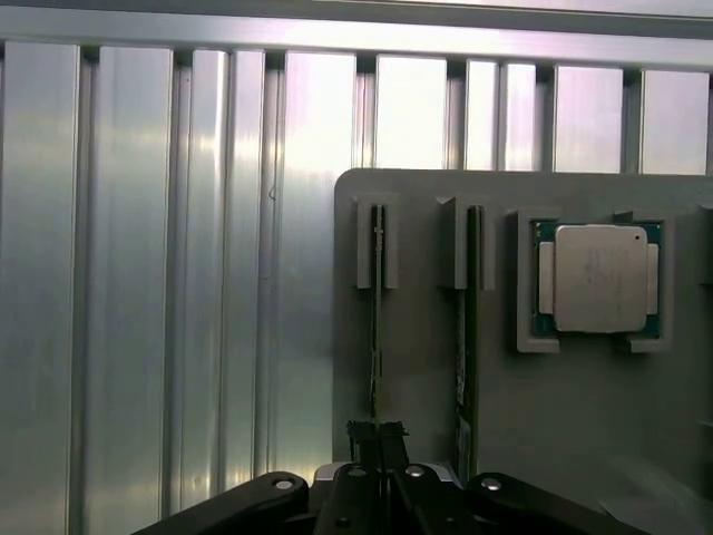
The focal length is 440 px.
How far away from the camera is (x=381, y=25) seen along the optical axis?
0.193m

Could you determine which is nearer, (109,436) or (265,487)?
(265,487)

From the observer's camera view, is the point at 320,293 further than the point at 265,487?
Yes

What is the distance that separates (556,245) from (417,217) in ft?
0.185

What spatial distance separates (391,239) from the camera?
0.533 ft

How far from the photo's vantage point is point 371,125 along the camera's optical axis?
0.193 meters

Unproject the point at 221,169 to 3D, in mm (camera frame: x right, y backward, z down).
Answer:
(-58, -190, -45)

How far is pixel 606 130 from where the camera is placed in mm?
194

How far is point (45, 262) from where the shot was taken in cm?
18.6

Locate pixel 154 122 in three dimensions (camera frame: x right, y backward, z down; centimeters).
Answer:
(-8.7, -18.8, -6.5)

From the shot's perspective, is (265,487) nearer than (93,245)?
Yes

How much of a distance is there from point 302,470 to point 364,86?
17.1cm

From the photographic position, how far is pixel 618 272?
0.568ft

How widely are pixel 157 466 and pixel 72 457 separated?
0.121 ft

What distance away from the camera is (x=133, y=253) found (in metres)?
0.188

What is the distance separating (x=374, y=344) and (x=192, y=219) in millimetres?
95

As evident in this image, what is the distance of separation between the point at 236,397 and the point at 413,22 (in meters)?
0.182

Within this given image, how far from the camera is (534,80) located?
0.639 feet

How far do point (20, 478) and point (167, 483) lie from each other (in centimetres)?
6.2

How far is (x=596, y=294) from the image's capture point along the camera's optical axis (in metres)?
0.173

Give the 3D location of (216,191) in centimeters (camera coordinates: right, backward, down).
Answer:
(-6.0, -19.0, -3.5)
